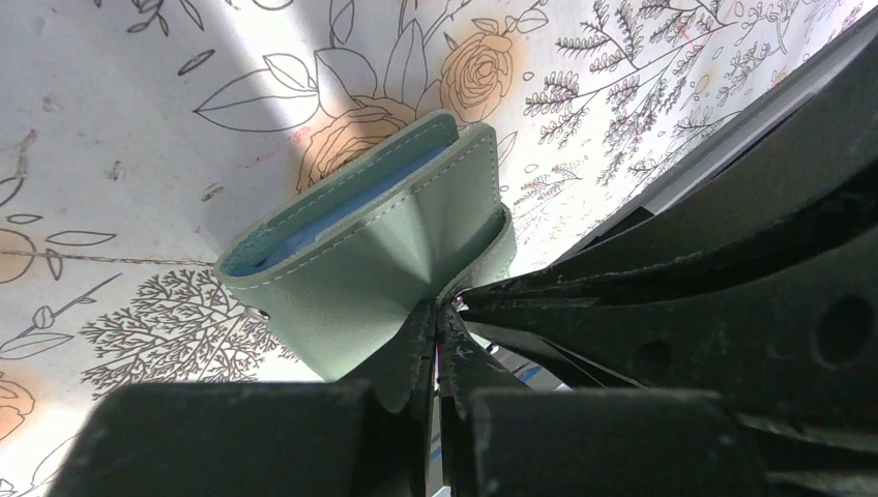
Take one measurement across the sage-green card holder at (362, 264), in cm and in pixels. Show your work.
Real span ~ 7.7 cm
Edge pixels: (269, 317), (497, 175)
Span in the image = sqrt((497 - 269)**2 + (317 - 175)**2) = 269 px
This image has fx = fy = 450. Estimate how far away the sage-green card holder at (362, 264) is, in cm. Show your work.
Distance from the camera = focal length * real span / span in the image = 450 * 7.7 / 269 = 12.9 cm
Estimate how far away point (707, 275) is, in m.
0.075
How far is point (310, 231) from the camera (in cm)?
11.7
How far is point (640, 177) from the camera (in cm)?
22.2
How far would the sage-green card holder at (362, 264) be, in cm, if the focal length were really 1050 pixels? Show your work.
Distance from the camera = focal length * real span / span in the image = 1050 * 7.7 / 269 = 30.1 cm
